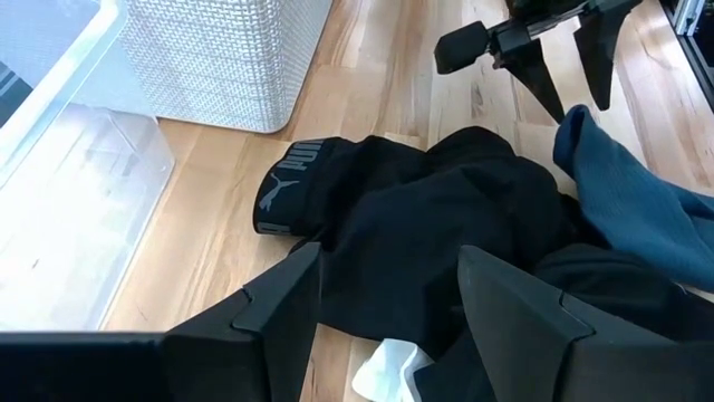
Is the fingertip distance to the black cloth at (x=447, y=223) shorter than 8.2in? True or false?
True.
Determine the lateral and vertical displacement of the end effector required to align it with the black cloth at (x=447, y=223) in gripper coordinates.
Right by 1.8in, down by 1.4in.
